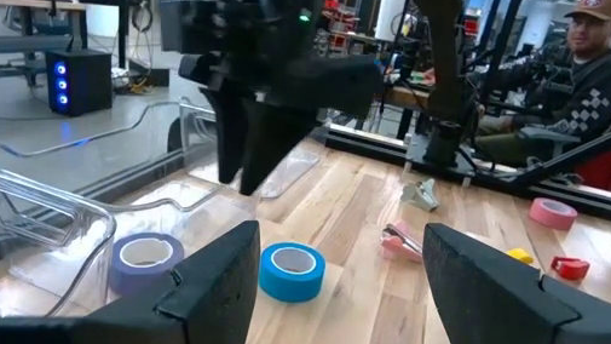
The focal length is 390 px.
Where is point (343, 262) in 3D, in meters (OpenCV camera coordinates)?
(0.040, 0.097, 0.421)

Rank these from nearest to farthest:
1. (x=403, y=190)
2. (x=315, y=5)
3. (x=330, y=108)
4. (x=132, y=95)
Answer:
(x=330, y=108)
(x=315, y=5)
(x=403, y=190)
(x=132, y=95)

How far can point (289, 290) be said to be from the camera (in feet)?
1.138

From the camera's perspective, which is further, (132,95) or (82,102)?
(132,95)

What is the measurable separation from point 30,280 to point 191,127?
12.25 inches

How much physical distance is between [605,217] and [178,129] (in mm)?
744

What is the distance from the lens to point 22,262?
1.111 ft

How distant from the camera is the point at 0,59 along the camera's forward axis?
362.0 centimetres

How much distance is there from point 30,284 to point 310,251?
24.1cm

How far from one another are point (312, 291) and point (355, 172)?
35.3 cm

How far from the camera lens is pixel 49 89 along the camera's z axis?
3.399m

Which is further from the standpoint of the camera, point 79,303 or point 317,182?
point 317,182

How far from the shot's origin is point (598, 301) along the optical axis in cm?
6.4

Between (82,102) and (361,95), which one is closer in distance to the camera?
(361,95)

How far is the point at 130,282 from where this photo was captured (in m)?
0.314

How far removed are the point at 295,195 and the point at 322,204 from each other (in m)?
0.041

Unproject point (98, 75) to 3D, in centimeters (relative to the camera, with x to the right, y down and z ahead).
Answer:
(-184.1, -85.6, 349.8)

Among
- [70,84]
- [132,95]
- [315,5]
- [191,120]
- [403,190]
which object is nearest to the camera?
[315,5]

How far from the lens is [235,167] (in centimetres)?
32.6

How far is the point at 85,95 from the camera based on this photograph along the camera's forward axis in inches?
134.93

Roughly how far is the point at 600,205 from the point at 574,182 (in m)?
0.088

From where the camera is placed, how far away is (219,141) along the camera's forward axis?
12.63 inches

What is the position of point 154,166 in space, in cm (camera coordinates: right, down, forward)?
(-20.3, -0.7, 52.8)
